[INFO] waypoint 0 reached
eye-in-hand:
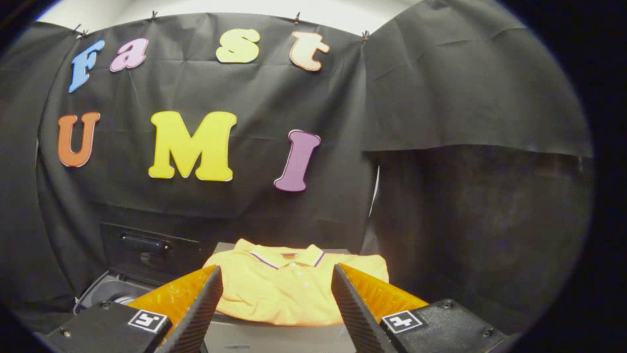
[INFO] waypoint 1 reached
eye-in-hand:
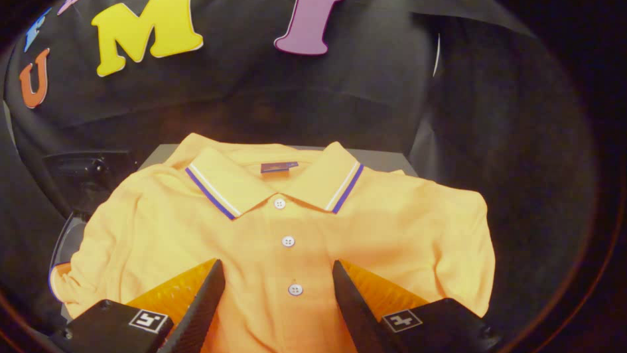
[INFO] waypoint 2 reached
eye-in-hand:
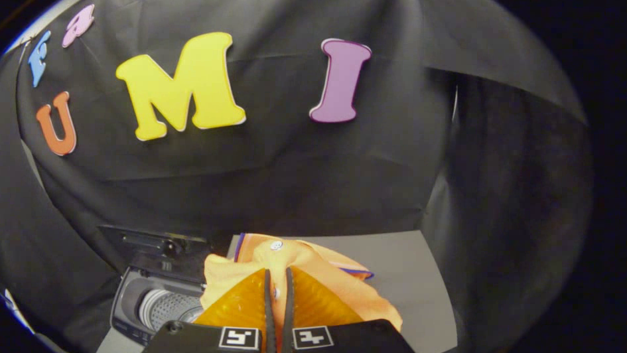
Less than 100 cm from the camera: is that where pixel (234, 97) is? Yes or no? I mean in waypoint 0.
Yes.

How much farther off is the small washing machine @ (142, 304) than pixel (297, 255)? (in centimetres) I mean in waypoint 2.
22.2 cm.

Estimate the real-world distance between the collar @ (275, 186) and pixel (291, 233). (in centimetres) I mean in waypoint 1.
6.3 cm.

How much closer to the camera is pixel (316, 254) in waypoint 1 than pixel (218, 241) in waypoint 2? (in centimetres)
72.3 cm.

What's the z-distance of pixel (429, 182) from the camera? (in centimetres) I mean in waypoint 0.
64.6 cm.

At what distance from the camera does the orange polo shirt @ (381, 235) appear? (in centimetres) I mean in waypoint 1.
17.0 cm.

